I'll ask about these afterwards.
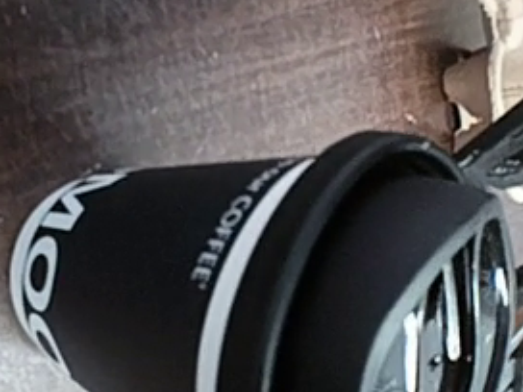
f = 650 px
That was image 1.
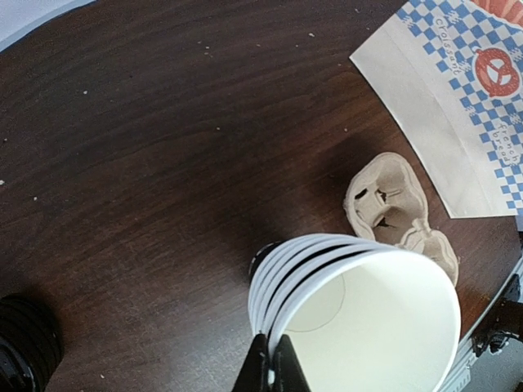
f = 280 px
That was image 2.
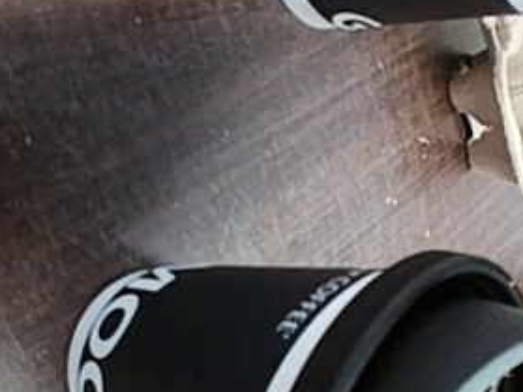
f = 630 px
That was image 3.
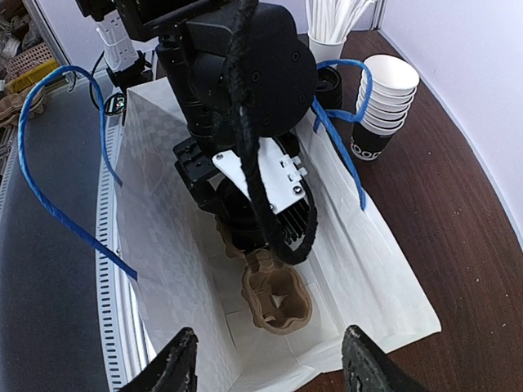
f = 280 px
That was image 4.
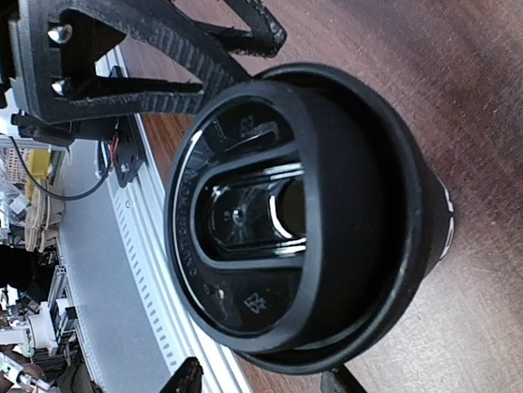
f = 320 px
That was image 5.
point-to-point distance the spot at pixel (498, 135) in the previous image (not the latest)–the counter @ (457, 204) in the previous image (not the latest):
20.5 cm
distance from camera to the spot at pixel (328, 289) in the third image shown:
11.9 cm
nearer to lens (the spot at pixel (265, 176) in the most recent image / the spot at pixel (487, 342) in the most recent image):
The spot at pixel (265, 176) in the most recent image
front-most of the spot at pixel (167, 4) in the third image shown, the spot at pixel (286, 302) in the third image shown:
The spot at pixel (286, 302) in the third image shown
